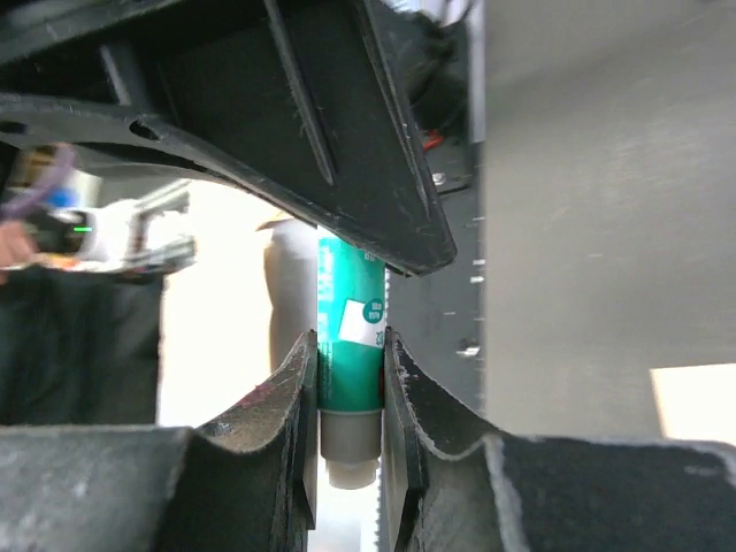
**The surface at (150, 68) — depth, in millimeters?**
113 mm

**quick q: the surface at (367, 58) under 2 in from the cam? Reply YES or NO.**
NO

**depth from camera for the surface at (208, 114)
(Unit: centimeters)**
11.7 cm

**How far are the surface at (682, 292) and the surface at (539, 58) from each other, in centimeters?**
25.9 cm

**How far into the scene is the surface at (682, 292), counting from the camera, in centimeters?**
32.8 cm

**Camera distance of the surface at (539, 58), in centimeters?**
43.6 cm

